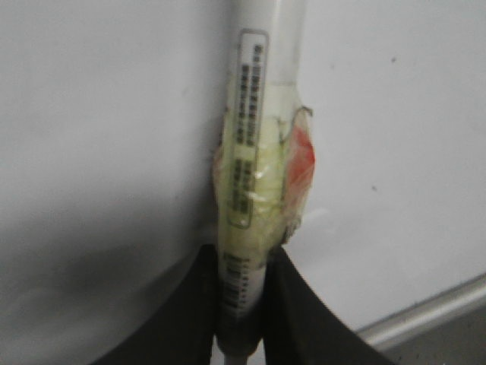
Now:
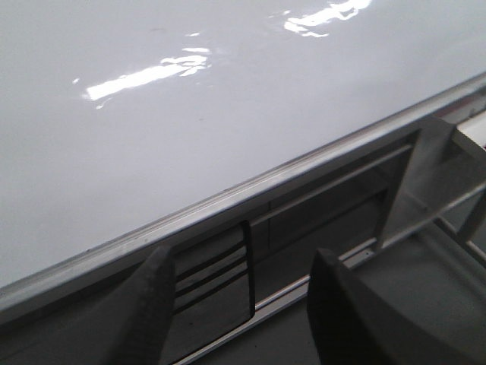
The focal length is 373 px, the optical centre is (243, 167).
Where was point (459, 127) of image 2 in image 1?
out of view
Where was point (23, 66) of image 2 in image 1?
out of view
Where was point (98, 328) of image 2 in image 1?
on the gripper
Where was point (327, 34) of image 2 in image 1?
out of view
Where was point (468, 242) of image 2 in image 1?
out of view
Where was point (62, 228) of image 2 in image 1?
out of view
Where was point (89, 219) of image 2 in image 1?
out of view
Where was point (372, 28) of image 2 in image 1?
out of view
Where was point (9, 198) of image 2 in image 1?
out of view
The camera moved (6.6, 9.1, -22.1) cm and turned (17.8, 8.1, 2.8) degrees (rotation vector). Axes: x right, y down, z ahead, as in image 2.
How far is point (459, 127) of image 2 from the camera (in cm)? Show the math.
Same point in image 1: out of view, so can't triangulate
Depth ≈ 62.7 cm
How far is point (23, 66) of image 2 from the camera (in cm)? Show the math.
Same point in image 1: out of view, so can't triangulate
Depth ≈ 29.1 cm
